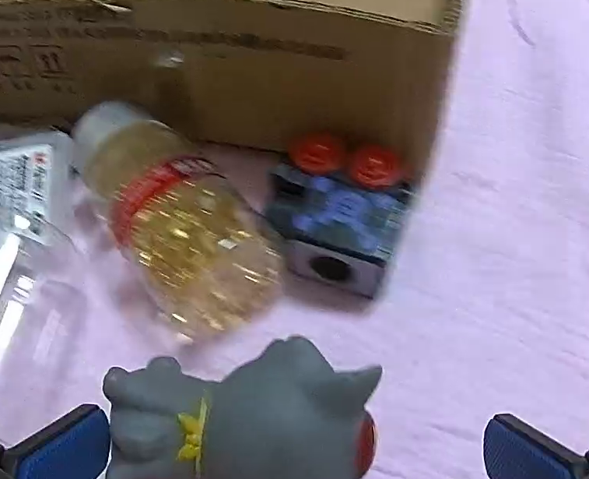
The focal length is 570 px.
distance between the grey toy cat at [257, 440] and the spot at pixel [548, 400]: 114 mm
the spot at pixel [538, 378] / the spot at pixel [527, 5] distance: 233 mm
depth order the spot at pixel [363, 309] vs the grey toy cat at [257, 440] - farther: the spot at pixel [363, 309]
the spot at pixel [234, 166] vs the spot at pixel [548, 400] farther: the spot at pixel [234, 166]
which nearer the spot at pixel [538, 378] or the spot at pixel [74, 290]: the spot at pixel [538, 378]
